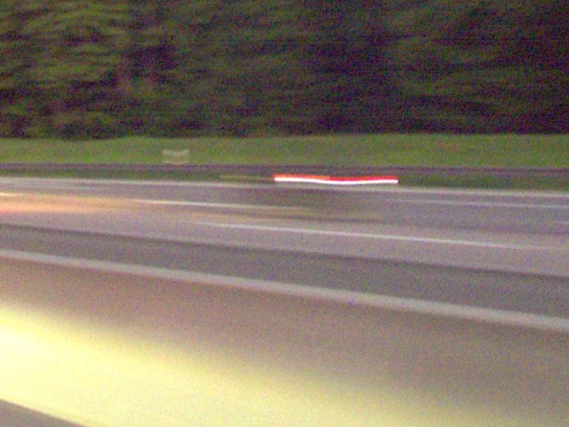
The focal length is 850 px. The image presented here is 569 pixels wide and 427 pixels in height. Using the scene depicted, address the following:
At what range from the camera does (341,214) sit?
1848 cm

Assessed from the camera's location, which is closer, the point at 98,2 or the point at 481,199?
the point at 481,199

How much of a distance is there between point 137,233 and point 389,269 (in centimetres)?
590

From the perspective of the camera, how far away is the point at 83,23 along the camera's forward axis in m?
56.8

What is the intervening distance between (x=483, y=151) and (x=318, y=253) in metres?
23.1

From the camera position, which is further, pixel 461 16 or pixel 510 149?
pixel 461 16

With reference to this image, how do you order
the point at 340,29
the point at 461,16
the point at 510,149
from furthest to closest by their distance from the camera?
the point at 340,29 → the point at 461,16 → the point at 510,149

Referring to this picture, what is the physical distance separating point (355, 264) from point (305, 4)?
41261 millimetres

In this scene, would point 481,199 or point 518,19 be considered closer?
point 481,199

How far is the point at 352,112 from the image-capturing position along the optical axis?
49.4 m

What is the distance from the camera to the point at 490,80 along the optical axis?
39.5 meters

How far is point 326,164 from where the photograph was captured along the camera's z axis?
36.0 meters

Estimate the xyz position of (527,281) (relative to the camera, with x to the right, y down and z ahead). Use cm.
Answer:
(261, 70, 950)

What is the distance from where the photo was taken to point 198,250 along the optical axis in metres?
12.2

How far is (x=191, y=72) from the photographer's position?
57.2m

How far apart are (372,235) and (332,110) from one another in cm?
3708

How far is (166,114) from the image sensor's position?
57.4 metres

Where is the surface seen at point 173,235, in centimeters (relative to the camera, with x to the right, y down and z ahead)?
(-192, 36, 1451)

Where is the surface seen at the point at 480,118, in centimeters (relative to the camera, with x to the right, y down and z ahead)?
(910, -436, 4014)

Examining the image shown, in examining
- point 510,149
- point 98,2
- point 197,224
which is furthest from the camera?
point 98,2

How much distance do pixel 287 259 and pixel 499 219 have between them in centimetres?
710

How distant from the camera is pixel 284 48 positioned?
178 feet

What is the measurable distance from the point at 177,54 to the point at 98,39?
9036mm
